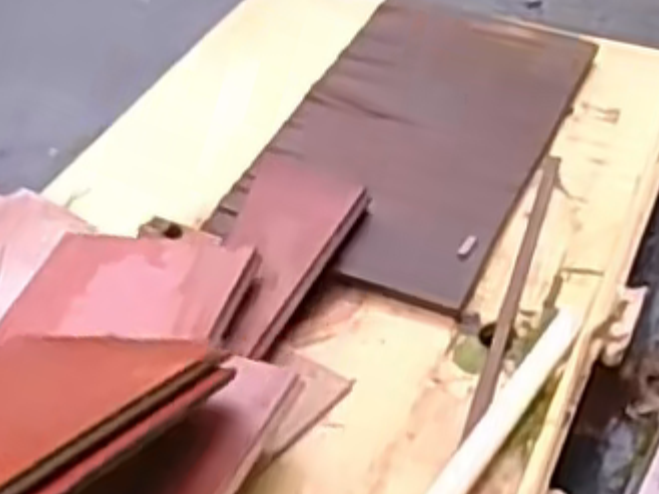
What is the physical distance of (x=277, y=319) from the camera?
3.467 feet

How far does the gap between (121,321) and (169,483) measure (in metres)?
0.19

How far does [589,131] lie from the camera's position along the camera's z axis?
4.250 ft

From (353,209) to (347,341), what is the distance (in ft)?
0.48

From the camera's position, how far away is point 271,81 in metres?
1.42

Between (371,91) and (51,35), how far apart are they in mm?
477

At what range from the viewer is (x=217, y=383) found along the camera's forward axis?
881 millimetres

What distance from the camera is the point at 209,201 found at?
4.022 ft

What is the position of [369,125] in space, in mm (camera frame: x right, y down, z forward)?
(43, -129, 1269)

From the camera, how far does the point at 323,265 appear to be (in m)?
1.11

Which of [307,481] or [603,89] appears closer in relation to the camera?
[307,481]

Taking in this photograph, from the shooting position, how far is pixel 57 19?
61.82 inches

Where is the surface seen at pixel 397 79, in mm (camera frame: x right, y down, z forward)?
(76, -186, 1331)

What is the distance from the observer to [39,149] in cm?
141.3

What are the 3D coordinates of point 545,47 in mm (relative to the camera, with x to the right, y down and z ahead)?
(252, -233, 1393)

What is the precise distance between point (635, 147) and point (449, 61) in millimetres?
232

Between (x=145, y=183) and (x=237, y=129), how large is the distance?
0.454ft

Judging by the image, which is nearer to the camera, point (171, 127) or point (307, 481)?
point (307, 481)

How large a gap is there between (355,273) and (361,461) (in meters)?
0.21

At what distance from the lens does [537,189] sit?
1222mm
